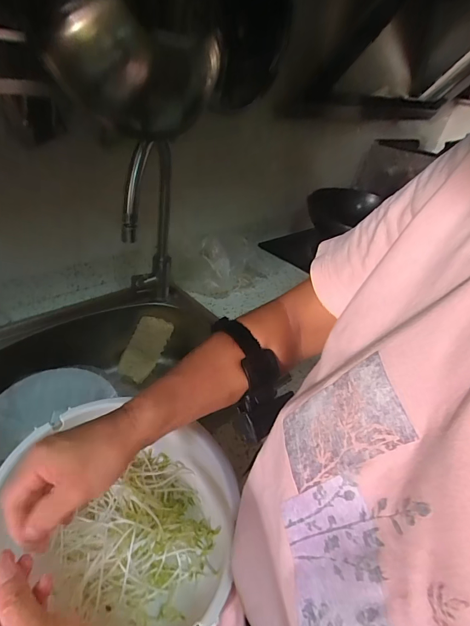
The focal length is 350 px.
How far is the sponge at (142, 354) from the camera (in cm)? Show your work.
Edge pixels: (161, 318), (130, 380)
Actual size ~ 17.4 cm
Size in the image = sqrt((161 - 130)**2 + (380 - 318)**2) = 69 px
Distance from the camera = focal length * actual size / size in the image = 350 * 17.4 / 69 = 88.3 cm
